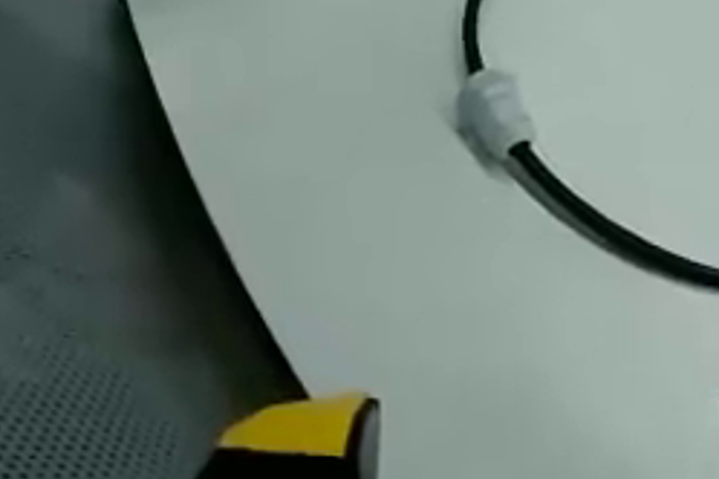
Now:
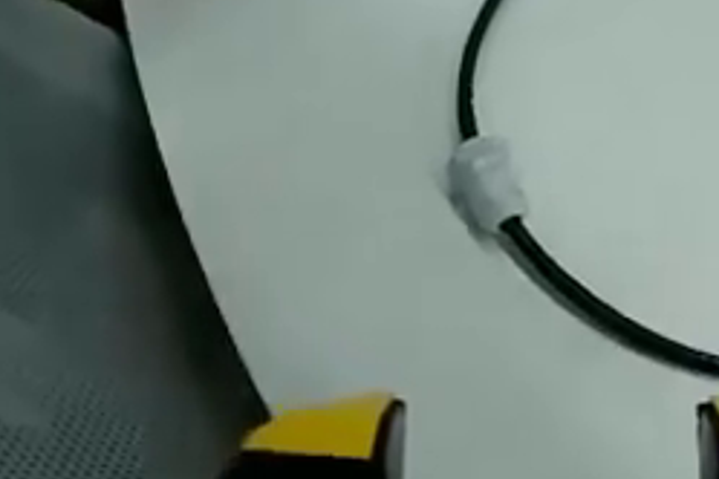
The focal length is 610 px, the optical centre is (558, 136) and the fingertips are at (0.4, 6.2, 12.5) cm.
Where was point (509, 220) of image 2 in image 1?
[518, 145]
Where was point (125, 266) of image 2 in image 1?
[123, 215]
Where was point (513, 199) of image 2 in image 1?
[522, 125]
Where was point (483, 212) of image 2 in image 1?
[493, 137]
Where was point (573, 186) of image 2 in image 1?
[573, 124]
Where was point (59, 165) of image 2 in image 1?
[52, 119]
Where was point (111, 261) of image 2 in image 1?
[108, 209]
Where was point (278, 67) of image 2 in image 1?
[279, 20]
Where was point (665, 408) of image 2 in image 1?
[665, 326]
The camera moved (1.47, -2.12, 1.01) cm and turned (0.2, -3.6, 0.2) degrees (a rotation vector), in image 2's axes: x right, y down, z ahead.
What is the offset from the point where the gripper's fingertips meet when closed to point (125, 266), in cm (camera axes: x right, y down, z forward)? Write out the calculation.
In image 1: (123, 215)
Lens distortion: too large to triangulate
Depth by eye ≈ 21.2 cm
Right of the camera ≈ -18.8 cm
Down from the camera ≈ 5.7 cm
From the fingertips = (right, down, depth) − fingertips = (-18.8, 5.7, 21.2) − (0.4, 6.2, 12.5) = (-19.2, -0.5, 8.7) cm
Would closing now pinch that exact spot? no
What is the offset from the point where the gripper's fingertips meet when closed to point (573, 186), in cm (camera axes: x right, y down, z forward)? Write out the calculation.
In image 1: (573, 124)
Lens distortion: small
Corrected for the turn = (573, 124) rotated by (-0.2, 3.6, -0.2) degrees = (611, 126)
Parallax in y = 126 − 186 = -60 px
Pixels from centre = 126 − 136 = -10 px
Depth = (focal length × move down − pixels from centre × move ahead) ÷ parallax = (610 × (-2.12) − (-10) × 1.01) ÷ (-60) = (-1293.2 − (-10.1)) ÷ (-60) = -1283.1 ÷ (-60) = 21.4 cm
Right of the camera = (x − centre x) × depth ÷ focal length = (573 − 558) × 21.4 ÷ 610 = 0.5 cm
Down from the camera = (y − centre y) × depth ÷ focal length = (186 − 136) × 21.4 ÷ 610 = 1.8 cm
From the fingertips = (right, down, depth) − fingertips = (0.5, 1.8, 21.4) − (0.4, 6.2, 12.5) = (0.1, -4.4, 8.9) cm
Would closing now pinch that exact spot? no
